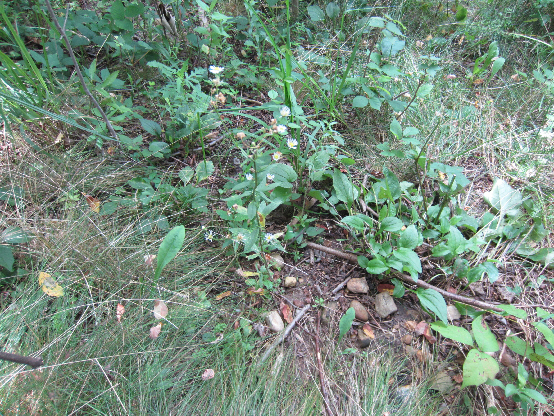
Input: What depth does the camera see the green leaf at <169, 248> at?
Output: Approx. 0.615 metres.
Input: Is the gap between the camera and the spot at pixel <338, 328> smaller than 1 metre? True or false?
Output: True.
